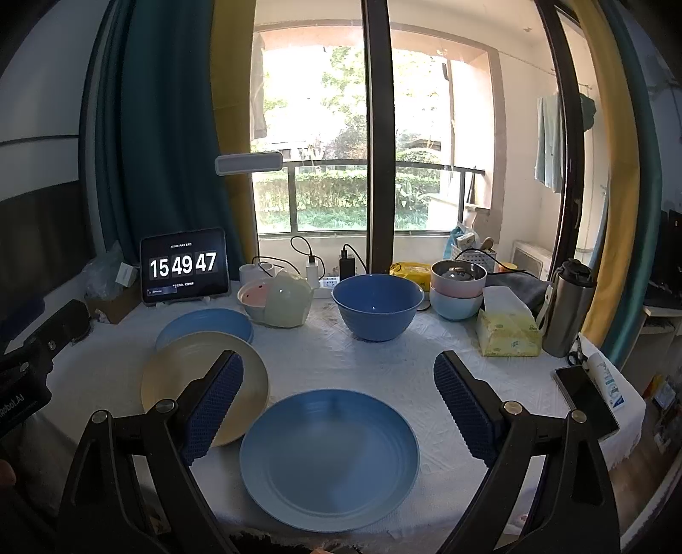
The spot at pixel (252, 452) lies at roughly 23.3 centimetres from the camera.
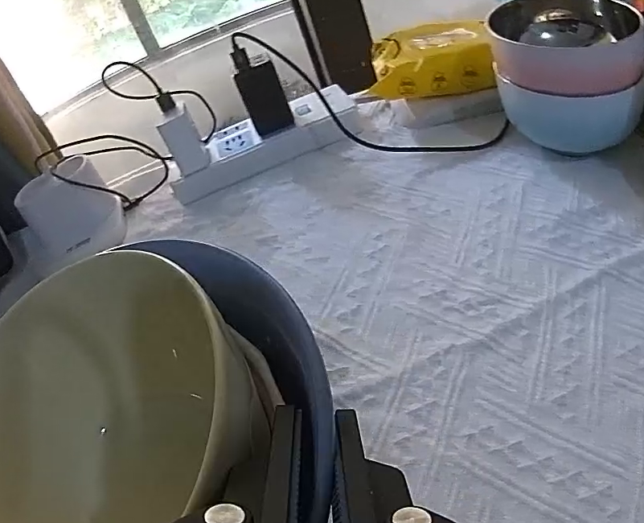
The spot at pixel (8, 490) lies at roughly 13.3 centimetres from the camera.
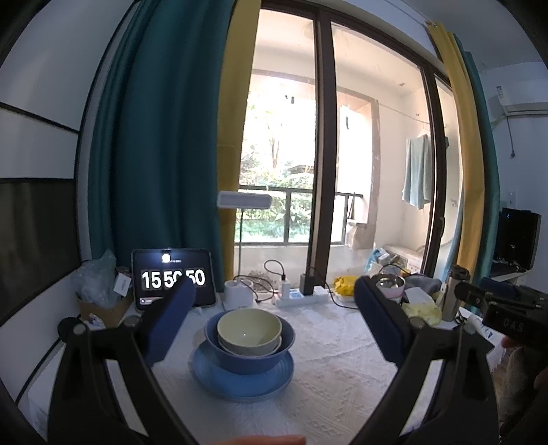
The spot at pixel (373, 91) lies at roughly 99.8 centimetres from the camera.
